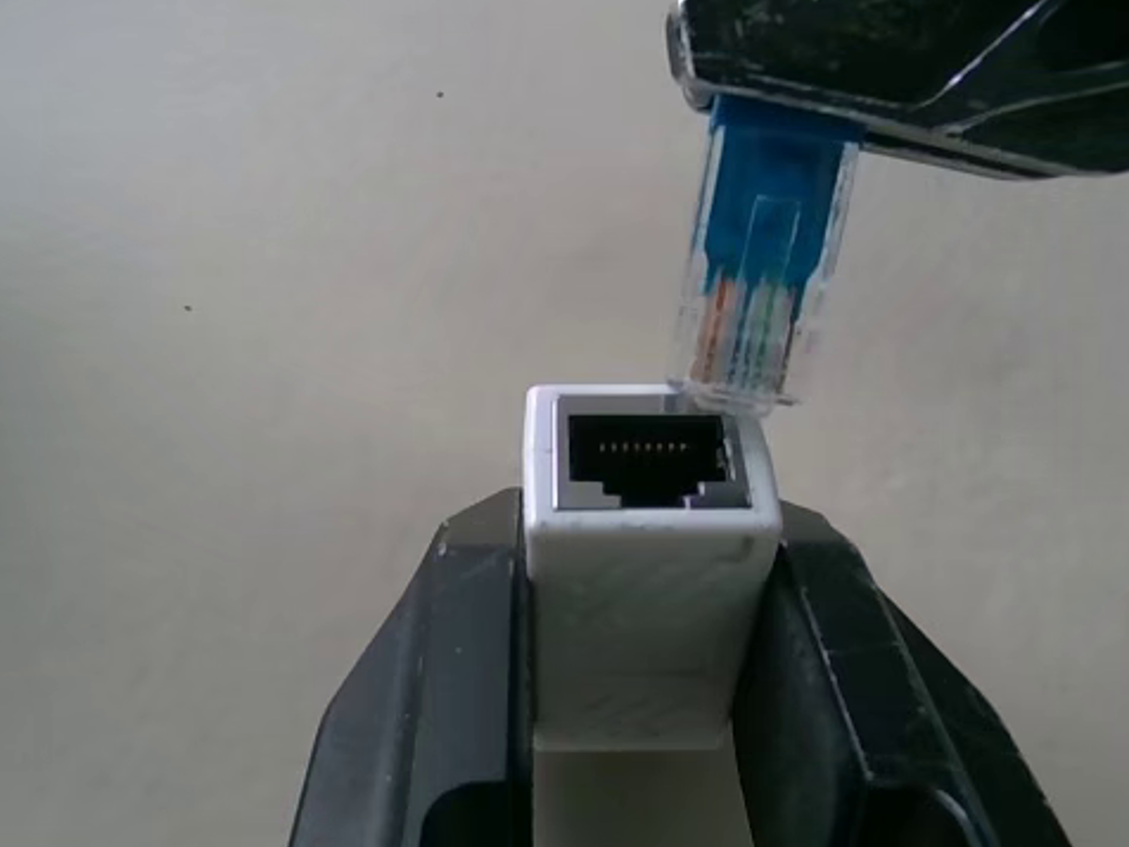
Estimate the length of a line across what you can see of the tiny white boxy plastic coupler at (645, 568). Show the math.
Actual size: about 2.0 cm
Opposite edges: (527, 568), (772, 568)
Apparent size = 772 - 527 = 245 px
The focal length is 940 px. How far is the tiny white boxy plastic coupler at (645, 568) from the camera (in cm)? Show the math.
Depth = focal length * actual size / apparent size = 940 * 2.0 / 245 = 7.7 cm
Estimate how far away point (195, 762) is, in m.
0.10
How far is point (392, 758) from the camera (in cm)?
6.2
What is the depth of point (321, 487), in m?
0.12
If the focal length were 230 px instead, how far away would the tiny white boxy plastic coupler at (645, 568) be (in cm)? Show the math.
Depth = focal length * actual size / apparent size = 230 * 2.0 / 245 = 1.9 cm
